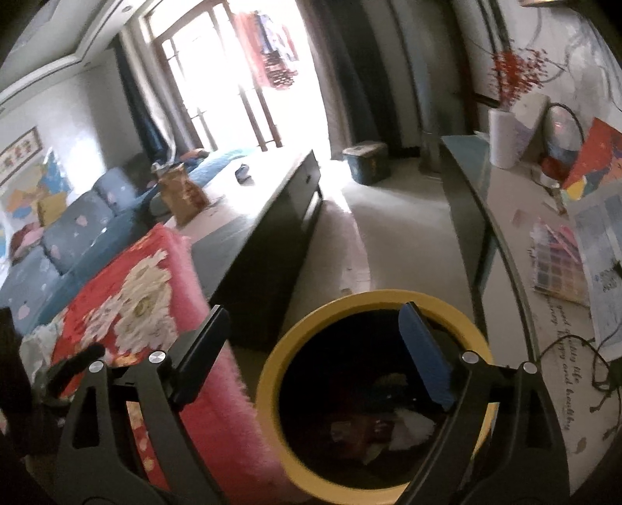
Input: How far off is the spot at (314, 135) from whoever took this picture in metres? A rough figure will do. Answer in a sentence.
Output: Relative to the camera, the spot at (314, 135) sits at a depth of 2.4 meters.
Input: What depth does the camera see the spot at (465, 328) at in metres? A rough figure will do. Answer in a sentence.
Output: The depth at the spot at (465, 328) is 0.2 meters.
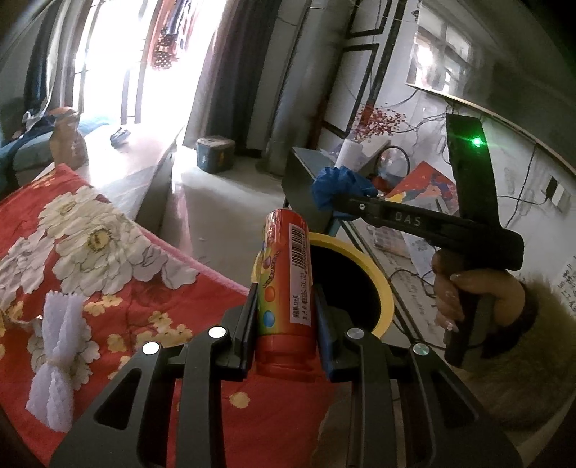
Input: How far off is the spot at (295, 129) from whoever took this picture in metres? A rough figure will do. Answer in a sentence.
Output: Relative to the camera, the spot at (295, 129) sits at a depth of 1.7 meters.
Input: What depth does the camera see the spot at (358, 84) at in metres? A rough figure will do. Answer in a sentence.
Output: The depth at the spot at (358, 84) is 1.2 meters.
